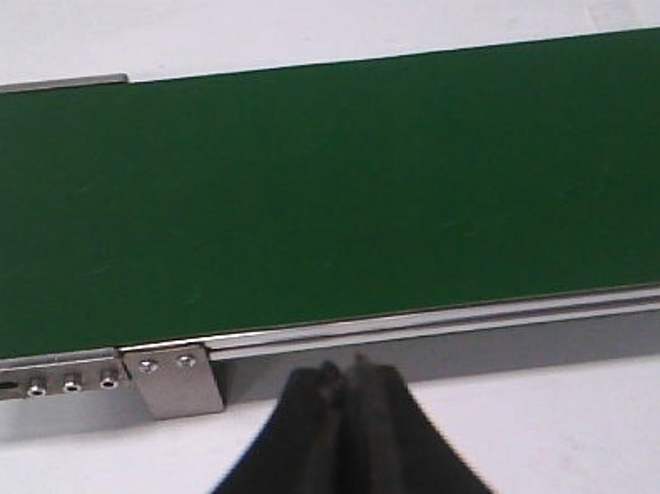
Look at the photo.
farther from camera (the spot at (x=319, y=419) vs the spot at (x=477, y=359)): The spot at (x=477, y=359).
true distance the spot at (x=487, y=181) to the spot at (x=4, y=449): 25 centimetres.
the spot at (x=487, y=181) distance to camera: 37 centimetres.
